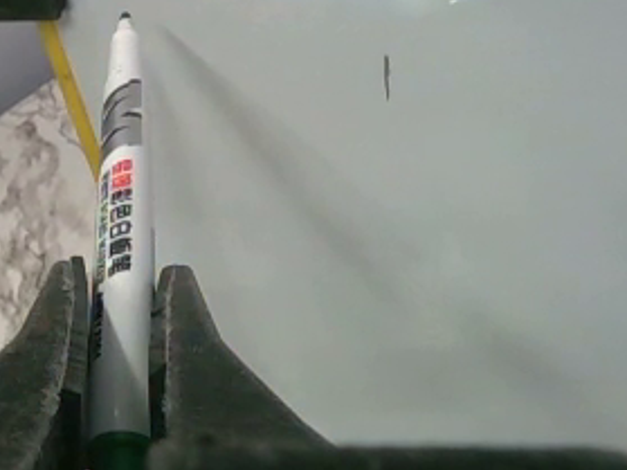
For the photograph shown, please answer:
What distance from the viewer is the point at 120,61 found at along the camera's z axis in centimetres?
19.1

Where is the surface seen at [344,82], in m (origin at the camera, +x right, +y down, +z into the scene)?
(0.007, -0.038, 0.220)

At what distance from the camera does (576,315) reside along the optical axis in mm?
234

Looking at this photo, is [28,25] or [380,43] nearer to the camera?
[380,43]

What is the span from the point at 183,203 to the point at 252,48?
0.199 feet

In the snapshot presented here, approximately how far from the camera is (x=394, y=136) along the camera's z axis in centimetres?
22.3

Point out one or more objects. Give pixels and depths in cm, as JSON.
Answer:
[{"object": "marker", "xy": [117, 187], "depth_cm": 15.7}]

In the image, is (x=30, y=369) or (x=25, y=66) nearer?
(x=30, y=369)

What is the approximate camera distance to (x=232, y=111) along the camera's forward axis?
0.238m

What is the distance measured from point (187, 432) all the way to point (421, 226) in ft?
0.525

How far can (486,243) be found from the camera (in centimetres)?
23.2

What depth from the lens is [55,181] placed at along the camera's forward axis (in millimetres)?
603

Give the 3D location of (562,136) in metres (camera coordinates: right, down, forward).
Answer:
(0.055, -0.023, 0.208)

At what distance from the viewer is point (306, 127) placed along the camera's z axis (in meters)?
0.232

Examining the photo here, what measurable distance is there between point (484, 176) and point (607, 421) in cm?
7.7

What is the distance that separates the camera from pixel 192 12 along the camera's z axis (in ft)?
0.738

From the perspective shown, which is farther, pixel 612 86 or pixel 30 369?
pixel 612 86

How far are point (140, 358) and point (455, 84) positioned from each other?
0.384 ft
